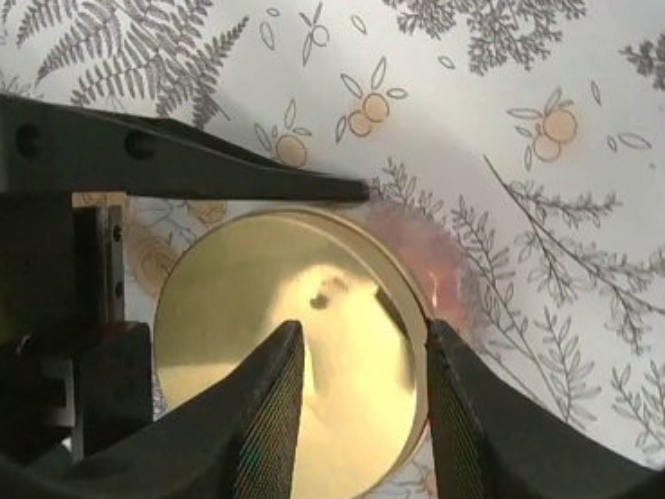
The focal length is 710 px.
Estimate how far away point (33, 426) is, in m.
0.21
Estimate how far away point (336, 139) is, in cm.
24.5
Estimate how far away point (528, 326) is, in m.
0.23
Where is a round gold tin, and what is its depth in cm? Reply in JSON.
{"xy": [274, 267], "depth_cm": 18.6}
